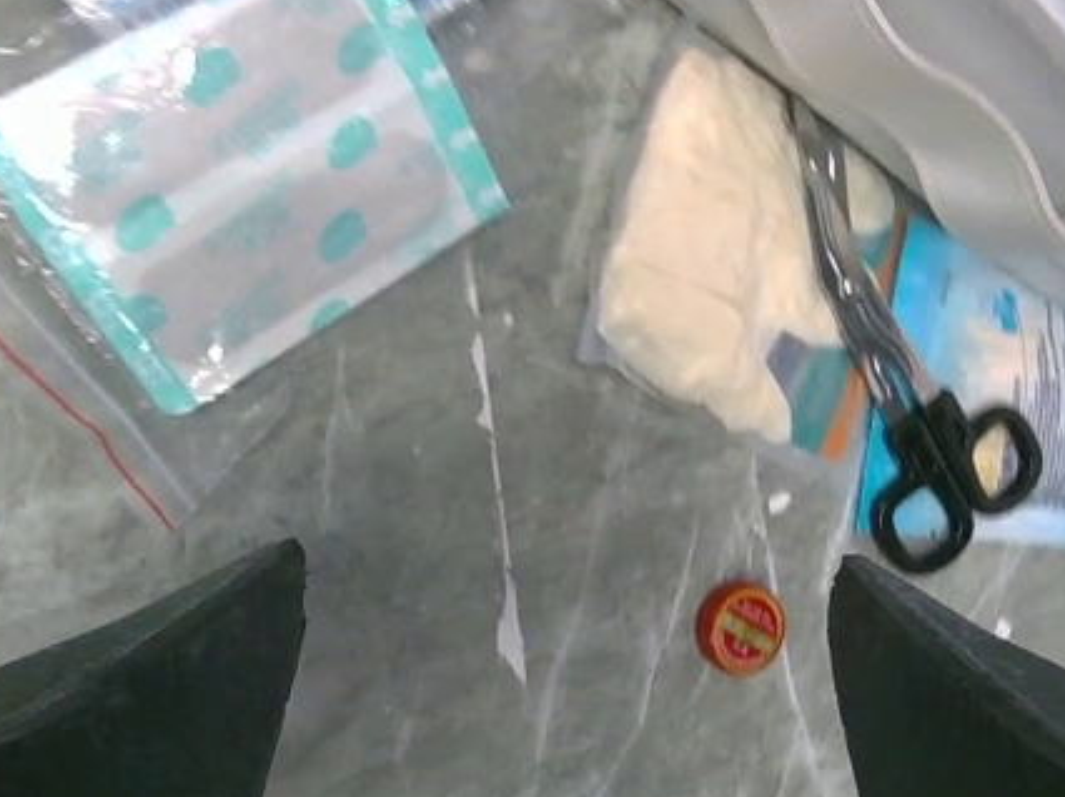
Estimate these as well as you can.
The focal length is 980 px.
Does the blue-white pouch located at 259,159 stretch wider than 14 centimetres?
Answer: no
